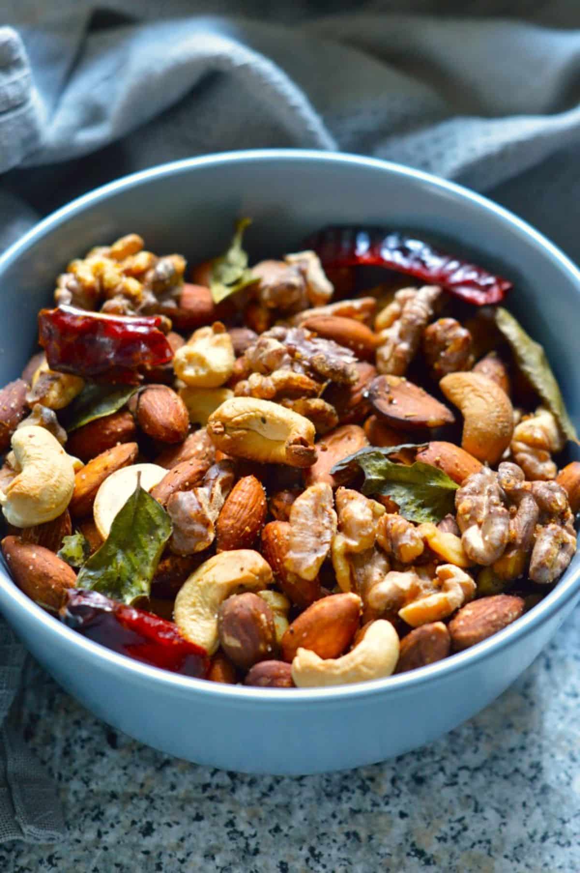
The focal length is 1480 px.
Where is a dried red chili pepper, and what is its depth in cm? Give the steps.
Pixel: (407, 260)
Edges: (309, 238), (508, 290)
Apparent size = √((508 − 309)² + (290 − 238)²) = 206 px
Real size ≈ 5.0 cm
Depth = focal length × real size ÷ apparent size = 1480 × 5.0 ÷ 206 = 35.9 cm
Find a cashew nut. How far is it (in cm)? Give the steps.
Pixel: (262, 432)
Edges: (209, 418), (313, 446)
Apparent size = √((313 − 209)² + (446 − 418)²) = 108 px
Real size ≈ 2.3 cm
Depth = focal length × real size ÷ apparent size = 1480 × 2.3 ÷ 108 = 31.5 cm
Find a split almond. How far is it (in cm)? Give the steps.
Pixel: (406, 404)
Edges: (369, 387), (452, 423)
Apparent size = √((452 − 369)² + (423 − 387)²) = 90 px
Real size ≈ 2.0 cm
Depth = focal length × real size ÷ apparent size = 1480 × 2.0 ÷ 90 = 32.9 cm
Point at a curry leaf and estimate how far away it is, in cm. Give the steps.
Pixel: (405, 483)
Edges: (345, 458), (453, 506)
Apparent size = √((453 − 345)² + (506 − 458)²) = 118 px
Real size ≈ 2.6 cm
Depth = focal length × real size ÷ apparent size = 1480 × 2.6 ÷ 118 = 32.6 cm
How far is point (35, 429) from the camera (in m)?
0.320
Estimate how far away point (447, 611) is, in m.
0.297
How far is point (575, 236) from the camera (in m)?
0.407
